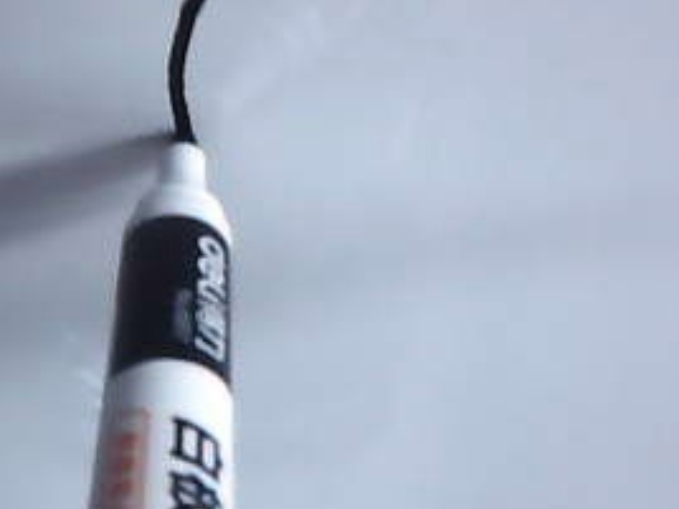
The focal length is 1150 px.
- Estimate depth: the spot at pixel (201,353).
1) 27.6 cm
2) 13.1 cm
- 2
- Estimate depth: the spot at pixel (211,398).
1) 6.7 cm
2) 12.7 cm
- 2
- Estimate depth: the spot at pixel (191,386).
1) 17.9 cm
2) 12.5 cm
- 2
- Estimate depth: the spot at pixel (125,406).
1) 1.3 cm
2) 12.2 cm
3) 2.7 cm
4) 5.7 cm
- 2
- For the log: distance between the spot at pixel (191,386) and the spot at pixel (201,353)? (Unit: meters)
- 0.006 m
